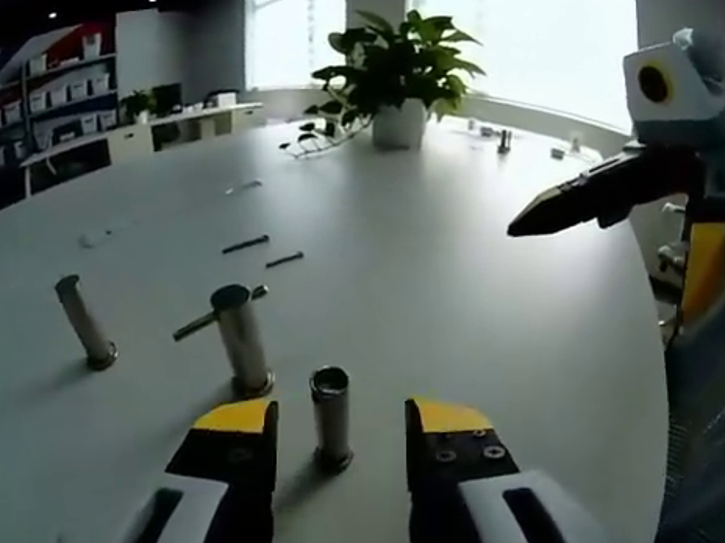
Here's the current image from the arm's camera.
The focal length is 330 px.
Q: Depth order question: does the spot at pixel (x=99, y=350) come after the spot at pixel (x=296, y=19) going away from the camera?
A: no
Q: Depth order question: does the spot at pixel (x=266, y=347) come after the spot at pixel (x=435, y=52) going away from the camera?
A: no
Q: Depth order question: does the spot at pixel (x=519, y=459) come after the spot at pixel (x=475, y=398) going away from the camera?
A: no
